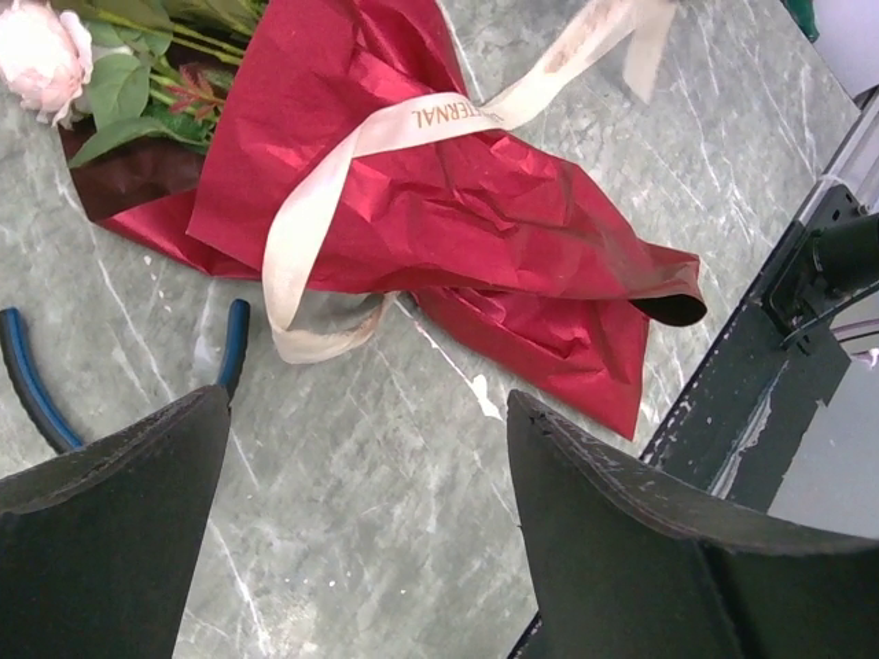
Question: left or right of the jaws: the red paper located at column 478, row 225
Answer: For the red paper, it's right.

Question: Which way should I jog the tool to line it up with the beige ribbon, left or right?
Answer: Looks like right.

Question: How far do I shift left or right to line up with the pink rose located at column 41, row 41?
Answer: For the pink rose located at column 41, row 41: 16.2 cm left.

Question: How far ahead of the fingertips is the pink rose located at column 41, row 41, measured along the gripper's pointing direction?
Answer: 20.1 cm or so.

